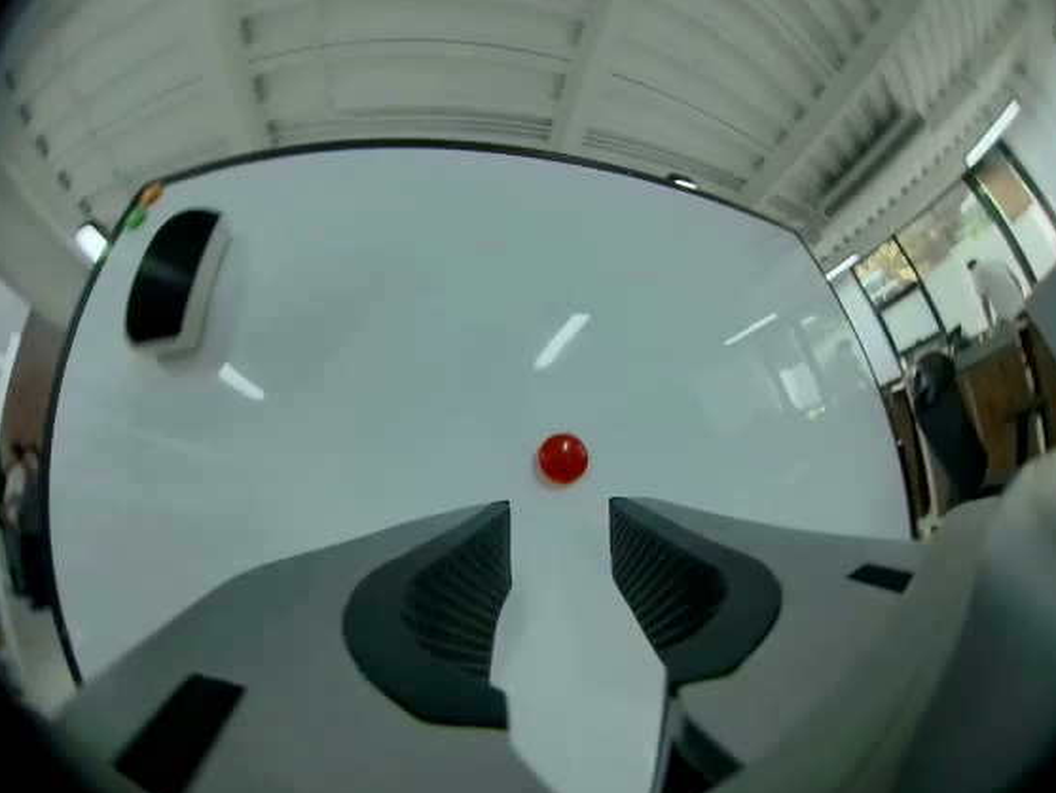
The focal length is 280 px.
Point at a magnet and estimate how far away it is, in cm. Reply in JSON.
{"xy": [564, 458], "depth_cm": 16.5}
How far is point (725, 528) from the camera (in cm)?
6.6
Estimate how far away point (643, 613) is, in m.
0.075
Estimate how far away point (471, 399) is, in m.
0.169
